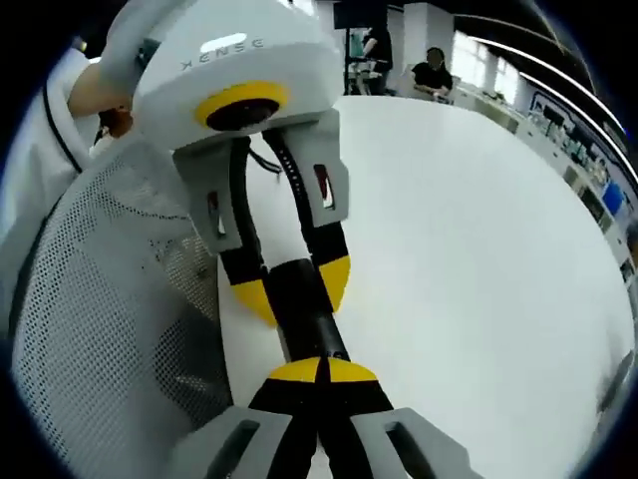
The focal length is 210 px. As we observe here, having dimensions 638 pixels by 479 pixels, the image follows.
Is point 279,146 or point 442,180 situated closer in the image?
point 279,146

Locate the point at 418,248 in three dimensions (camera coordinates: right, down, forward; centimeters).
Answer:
(9.6, -0.6, 19.2)

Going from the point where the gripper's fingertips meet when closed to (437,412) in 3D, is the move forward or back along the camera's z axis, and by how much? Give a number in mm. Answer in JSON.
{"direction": "back", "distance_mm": 23}

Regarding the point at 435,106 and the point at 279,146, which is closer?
the point at 279,146

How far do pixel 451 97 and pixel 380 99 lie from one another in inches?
65.38

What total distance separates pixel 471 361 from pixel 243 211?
20.5 cm

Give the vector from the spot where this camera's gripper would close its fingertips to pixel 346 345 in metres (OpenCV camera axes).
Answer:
(0.008, 0.011, 0.017)

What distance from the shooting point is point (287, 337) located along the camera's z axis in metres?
0.144

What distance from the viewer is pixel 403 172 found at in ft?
0.890

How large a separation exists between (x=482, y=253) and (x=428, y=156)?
8.34 inches

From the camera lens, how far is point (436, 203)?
23.1cm

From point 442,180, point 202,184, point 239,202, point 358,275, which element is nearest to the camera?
point 202,184

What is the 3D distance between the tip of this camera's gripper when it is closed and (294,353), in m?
0.033

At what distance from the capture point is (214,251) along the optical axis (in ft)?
0.398

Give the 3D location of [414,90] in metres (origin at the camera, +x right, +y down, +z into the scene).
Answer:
(0.891, -1.570, 1.395)

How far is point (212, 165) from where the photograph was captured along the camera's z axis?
0.299 ft

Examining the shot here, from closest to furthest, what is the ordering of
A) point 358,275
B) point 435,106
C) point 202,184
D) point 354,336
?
point 202,184
point 354,336
point 358,275
point 435,106

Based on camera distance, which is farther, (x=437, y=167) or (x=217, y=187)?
(x=437, y=167)

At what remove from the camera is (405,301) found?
0.530ft

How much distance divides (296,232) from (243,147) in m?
0.117

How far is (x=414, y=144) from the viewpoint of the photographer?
0.334 m

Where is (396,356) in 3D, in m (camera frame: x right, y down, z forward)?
(0.056, 0.075, 0.136)

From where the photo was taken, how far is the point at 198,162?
0.088 meters

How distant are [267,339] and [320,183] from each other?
0.119 m

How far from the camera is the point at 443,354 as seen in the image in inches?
5.18

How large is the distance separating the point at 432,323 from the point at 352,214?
0.137 m

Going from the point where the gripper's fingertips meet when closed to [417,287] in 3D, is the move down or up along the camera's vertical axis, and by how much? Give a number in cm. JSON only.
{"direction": "up", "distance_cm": 2.7}
